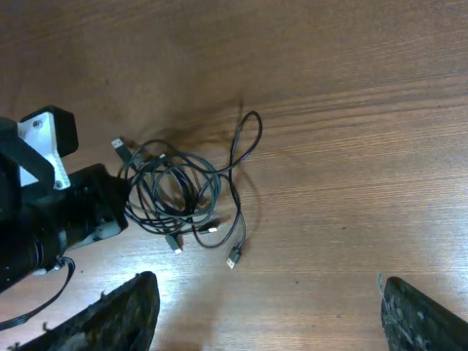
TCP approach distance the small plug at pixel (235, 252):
258 millimetres
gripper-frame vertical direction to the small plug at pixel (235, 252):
down
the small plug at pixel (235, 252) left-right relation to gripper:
left
